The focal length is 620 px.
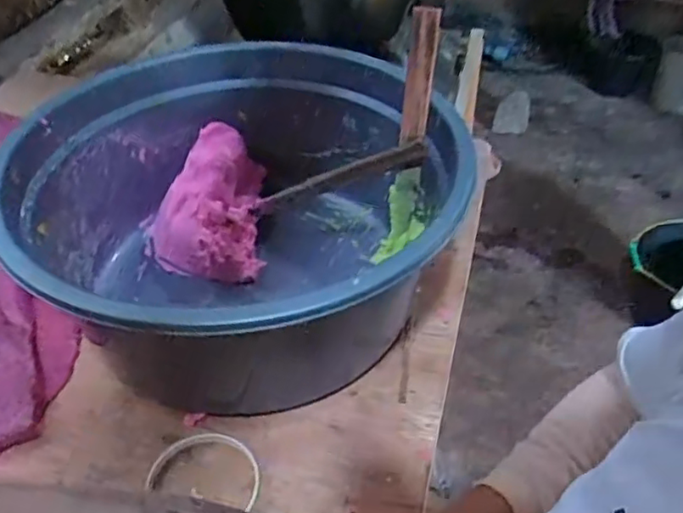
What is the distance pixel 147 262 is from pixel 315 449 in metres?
0.29

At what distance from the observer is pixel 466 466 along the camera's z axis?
1496mm

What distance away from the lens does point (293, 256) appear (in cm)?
70.2

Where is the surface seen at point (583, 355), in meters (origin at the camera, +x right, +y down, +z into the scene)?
(0.653, 0.267, 1.705)

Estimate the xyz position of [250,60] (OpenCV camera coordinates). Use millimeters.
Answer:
(-100, -216, 684)

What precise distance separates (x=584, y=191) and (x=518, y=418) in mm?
984

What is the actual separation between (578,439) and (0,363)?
1.604 ft

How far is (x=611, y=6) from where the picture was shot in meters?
2.38

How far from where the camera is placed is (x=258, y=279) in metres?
0.67

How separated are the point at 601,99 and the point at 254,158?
6.893ft

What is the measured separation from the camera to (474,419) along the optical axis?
1.58 m

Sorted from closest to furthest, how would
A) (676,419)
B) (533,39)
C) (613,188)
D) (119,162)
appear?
(676,419) → (119,162) → (613,188) → (533,39)

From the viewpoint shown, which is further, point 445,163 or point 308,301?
point 445,163

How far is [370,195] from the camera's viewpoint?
733 millimetres

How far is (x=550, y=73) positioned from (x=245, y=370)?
2284 mm

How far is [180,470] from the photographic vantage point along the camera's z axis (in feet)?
1.67

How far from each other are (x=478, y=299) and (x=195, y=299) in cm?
129.4

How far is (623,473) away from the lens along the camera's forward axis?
28.8 cm

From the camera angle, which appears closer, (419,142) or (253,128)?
(419,142)

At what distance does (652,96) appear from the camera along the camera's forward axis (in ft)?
8.27

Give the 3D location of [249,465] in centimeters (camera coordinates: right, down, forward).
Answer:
(-7.5, 17.0, 50.8)

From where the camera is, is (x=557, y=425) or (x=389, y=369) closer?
(x=557, y=425)

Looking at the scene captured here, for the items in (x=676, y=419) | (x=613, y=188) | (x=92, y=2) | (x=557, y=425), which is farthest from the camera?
(x=613, y=188)
